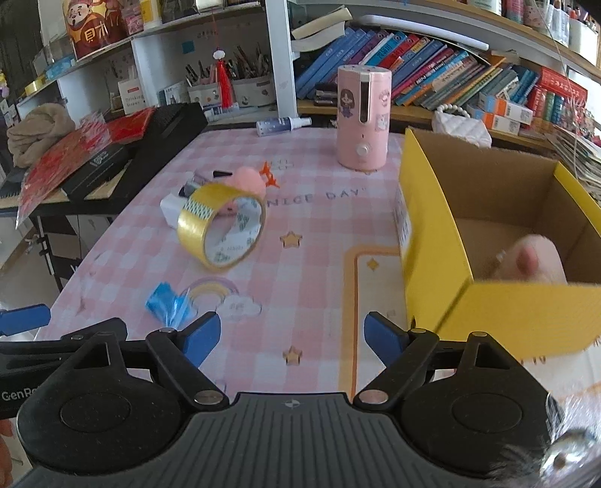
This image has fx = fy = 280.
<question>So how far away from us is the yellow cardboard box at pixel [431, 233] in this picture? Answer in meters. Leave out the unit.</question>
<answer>0.193</answer>
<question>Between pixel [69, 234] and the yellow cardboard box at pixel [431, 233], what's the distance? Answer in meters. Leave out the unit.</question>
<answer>2.245</answer>
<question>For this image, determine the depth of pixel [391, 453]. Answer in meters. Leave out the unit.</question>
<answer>0.039</answer>
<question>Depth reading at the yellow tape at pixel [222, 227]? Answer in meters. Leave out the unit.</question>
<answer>0.345</answer>
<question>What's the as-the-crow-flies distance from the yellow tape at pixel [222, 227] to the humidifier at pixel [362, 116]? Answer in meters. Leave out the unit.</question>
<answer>0.254</answer>
